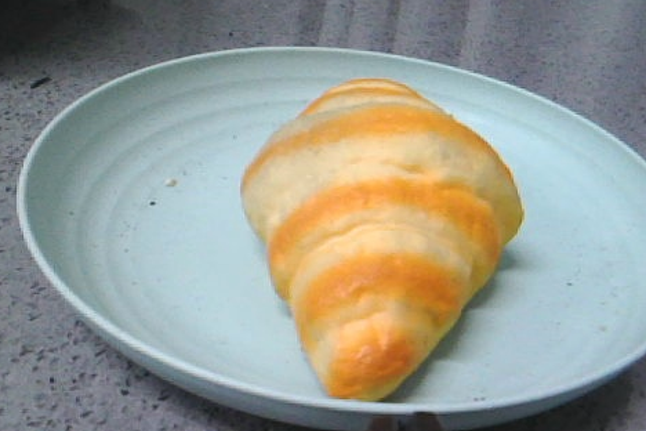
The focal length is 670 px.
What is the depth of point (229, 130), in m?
0.27
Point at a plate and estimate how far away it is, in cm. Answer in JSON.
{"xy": [137, 231], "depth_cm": 21.4}
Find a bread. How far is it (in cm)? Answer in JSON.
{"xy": [383, 207], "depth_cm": 17.7}
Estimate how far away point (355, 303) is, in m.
0.17
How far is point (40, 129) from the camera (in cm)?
26.1
